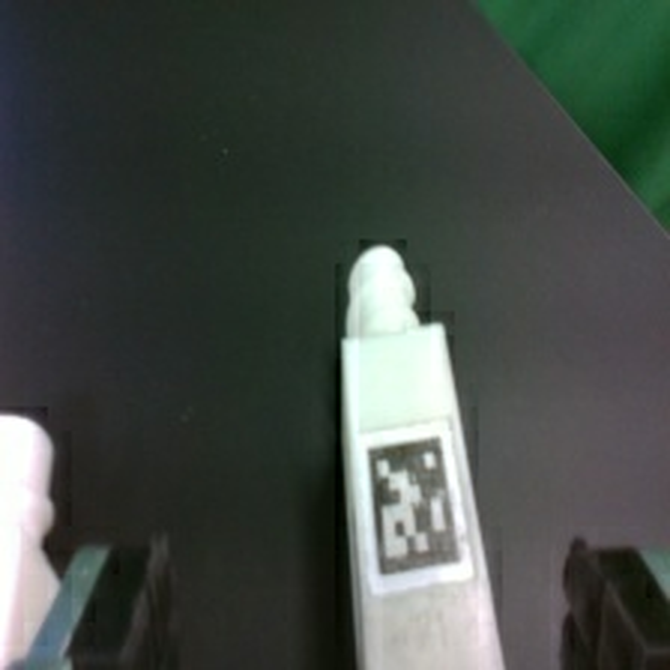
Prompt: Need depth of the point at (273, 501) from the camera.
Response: around 15.3 centimetres

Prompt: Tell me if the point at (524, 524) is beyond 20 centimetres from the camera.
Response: nope

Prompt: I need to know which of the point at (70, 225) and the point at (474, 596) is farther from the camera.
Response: the point at (70, 225)

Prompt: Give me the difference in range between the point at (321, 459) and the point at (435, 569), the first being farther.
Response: around 4.9 centimetres

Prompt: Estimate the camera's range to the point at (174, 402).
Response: around 16.7 centimetres

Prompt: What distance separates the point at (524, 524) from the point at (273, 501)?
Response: around 8.0 centimetres

